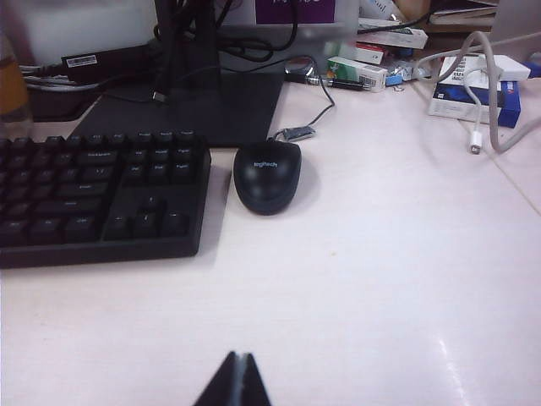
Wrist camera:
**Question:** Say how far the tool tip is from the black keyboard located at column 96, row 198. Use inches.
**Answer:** Estimated at 9.7 inches.

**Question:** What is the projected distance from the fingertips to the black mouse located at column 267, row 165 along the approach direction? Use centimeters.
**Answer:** Around 23.9 centimeters to go.

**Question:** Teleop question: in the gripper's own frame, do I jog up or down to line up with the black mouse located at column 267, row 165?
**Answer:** The gripper should go down.

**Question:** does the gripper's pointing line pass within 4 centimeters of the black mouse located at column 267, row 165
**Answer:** no

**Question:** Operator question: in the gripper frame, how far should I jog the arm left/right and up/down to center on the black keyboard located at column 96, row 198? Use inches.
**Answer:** Move 5.2 inches left and 2.4 inches down.

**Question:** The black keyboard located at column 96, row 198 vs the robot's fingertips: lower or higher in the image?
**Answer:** In the image, the black keyboard located at column 96, row 198 appears higher than the robot's fingertips.

